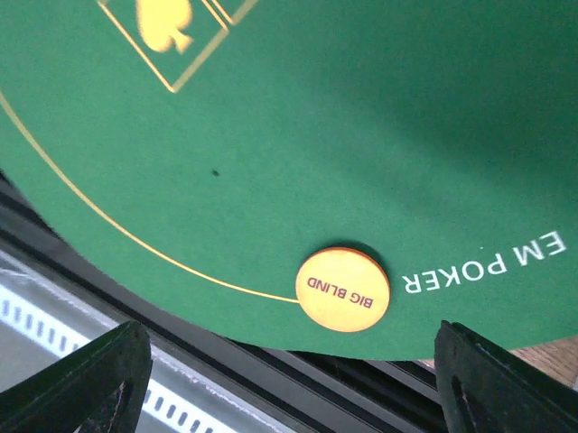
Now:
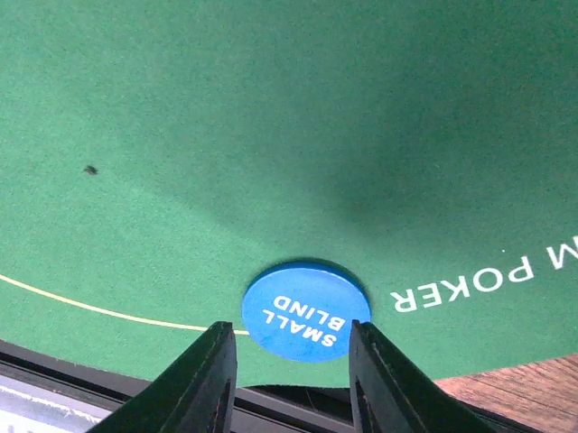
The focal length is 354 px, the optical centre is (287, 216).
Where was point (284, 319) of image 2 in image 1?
[325, 293]
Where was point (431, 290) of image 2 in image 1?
[431, 276]
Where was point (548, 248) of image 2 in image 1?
[514, 248]
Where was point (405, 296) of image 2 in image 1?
[413, 280]
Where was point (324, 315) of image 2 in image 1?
[354, 291]
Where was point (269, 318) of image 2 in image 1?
[314, 291]
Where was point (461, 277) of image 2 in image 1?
[453, 267]
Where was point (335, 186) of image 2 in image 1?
[365, 193]
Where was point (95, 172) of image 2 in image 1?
[217, 175]
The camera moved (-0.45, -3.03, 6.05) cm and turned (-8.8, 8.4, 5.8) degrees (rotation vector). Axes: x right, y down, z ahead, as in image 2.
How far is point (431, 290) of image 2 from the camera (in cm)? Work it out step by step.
Match in image 1: (431, 276)
Lens distortion: small
Corrected for the turn = (431, 276) rotated by (8.8, -8.4, -5.8) degrees = (375, 208)
Parallax in y = 208 - 290 = -82 px
Pixels from centre = 208 - 216 = -8 px
Depth = (focal length * move down - pixels from centre * move ahead) / parallax = (354 * (-3.03) - (-8) * 6.05) / (-82) = (-1072.62 - (-48.4)) / (-82) = -1024.22 / (-82) = 12.5 cm
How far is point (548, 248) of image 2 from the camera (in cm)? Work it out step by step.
Match in image 1: (514, 248)
Lens distortion: small
Corrected for the turn = (514, 248) rotated by (8.8, -8.4, -5.8) degrees = (446, 174)
Parallax in x = 446 - 548 = -102 px
Pixels from centre = 446 - 287 = 159 px
Depth = (focal length * move right - pixels from centre * move ahead) / parallax = (354 * (-0.45) - 159 * 6.05) / (-102) = (-159.3 - 961.95) / (-102) = -1121.25 / (-102) = 11.0 cm
